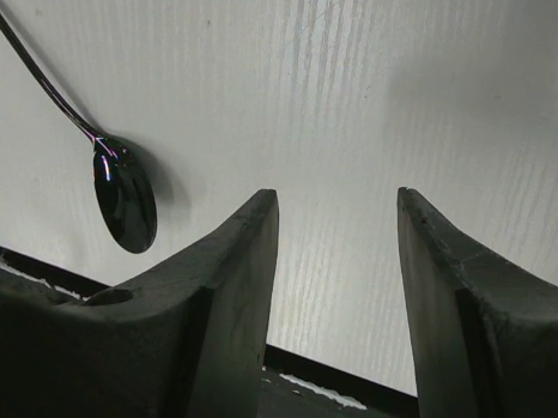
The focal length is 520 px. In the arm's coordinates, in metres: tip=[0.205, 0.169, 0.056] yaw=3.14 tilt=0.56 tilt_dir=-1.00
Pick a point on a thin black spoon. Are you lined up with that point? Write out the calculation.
Thin black spoon: at (122, 188)
Spot straight below the gripper: (380, 132)
Error right in the image ~ -0.115 m
Error up in the image ~ -0.037 m
Image right, in the arm's axes = (cos(yaw), sin(yaw)) = (cos(3.14), sin(3.14)) = (-1.000, 0.002)
Image up, in the arm's axes = (-sin(yaw), cos(yaw)) = (-0.002, -1.000)
Move = error right * image right + error up * image up = -0.115 * (-1.000, 0.002) + (-0.037) * (-0.002, -1.000) = (0.115, 0.037) m
New position = tip + move = (0.205, 0.169) + (0.115, 0.037) = (0.320, 0.206) m
Length of the move = sqrt(0.115**2 + 0.037**2) = 0.121 m
Lined up (within 0.02 m)? 0.121 >= 0.02, so no
